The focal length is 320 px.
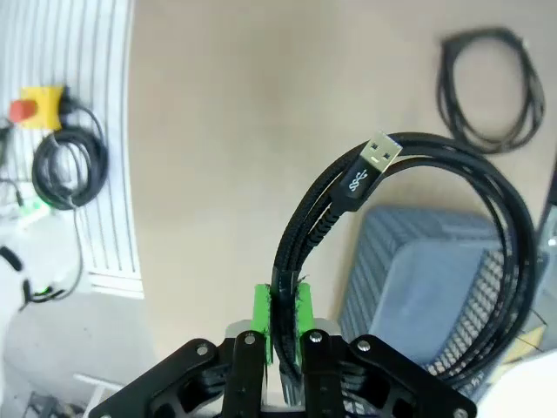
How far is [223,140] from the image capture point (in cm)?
33.3

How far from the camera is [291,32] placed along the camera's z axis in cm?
29.0

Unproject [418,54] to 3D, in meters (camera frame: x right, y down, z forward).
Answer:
(0.157, -0.182, 0.297)

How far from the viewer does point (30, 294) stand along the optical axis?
39.9 centimetres

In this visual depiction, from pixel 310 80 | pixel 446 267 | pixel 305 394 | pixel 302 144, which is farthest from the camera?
pixel 446 267

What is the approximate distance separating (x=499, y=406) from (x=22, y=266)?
1.136 m

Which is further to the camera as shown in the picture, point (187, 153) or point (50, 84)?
point (50, 84)

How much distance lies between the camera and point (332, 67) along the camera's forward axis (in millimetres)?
304

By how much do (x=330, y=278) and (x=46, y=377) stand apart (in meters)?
2.615

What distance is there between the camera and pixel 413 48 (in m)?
0.294

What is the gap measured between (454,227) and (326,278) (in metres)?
0.175

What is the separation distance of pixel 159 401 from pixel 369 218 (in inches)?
12.09

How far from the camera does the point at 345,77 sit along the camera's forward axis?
1.011 feet

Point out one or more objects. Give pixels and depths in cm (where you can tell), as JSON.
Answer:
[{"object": "coiled black cable", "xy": [427, 150]}, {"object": "red stop button", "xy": [39, 109], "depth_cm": 38.1}]

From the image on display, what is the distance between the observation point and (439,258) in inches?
15.31

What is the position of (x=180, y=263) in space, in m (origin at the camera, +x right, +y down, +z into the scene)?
(-0.126, 0.061, 0.388)

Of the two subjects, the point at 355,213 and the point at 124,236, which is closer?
the point at 355,213

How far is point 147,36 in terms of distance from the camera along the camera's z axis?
287 millimetres
